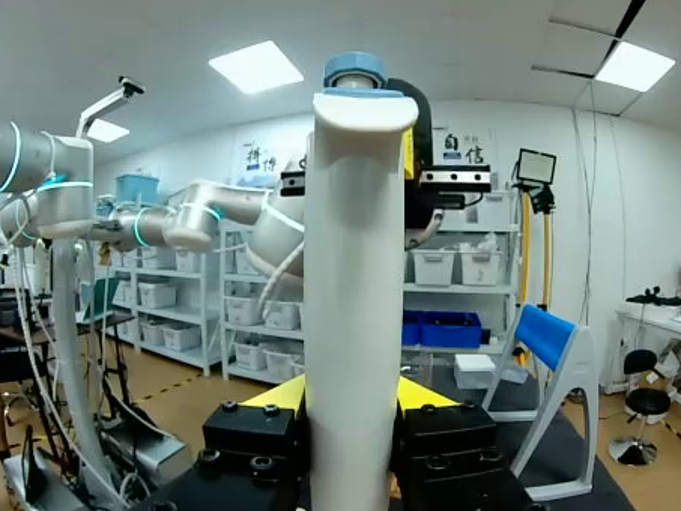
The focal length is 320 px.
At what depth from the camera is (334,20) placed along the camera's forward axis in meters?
1.678

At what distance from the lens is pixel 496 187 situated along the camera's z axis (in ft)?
8.038

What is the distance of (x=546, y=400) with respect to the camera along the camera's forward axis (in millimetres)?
309

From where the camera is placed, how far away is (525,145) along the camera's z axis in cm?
237.4

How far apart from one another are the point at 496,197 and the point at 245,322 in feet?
7.105

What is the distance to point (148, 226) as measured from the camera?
2.631 ft

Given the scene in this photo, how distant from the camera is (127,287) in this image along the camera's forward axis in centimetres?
318.5

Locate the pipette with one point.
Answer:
[354,302]

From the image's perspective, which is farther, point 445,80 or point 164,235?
point 445,80

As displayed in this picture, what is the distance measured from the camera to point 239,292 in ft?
10.115

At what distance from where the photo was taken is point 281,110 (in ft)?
9.991

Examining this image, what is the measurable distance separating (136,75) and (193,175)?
153.5 cm

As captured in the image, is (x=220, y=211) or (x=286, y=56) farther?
(x=286, y=56)

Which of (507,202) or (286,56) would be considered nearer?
(507,202)

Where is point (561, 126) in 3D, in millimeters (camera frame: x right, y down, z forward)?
(2048, -1222, 2260)

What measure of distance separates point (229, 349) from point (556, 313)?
296.3 centimetres

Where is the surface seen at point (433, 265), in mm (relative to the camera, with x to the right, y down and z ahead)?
(608, 62, 2015)

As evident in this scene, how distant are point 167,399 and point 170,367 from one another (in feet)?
2.445
